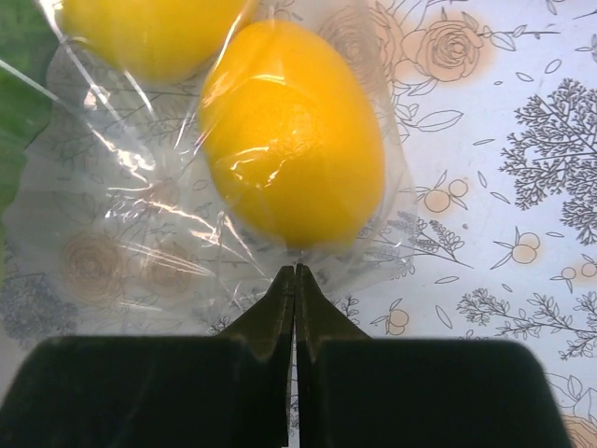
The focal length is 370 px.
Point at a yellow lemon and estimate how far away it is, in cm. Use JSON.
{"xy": [293, 147], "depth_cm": 11.5}
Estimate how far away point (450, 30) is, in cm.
16.0
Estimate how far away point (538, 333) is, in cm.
17.5
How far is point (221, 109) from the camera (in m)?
0.120
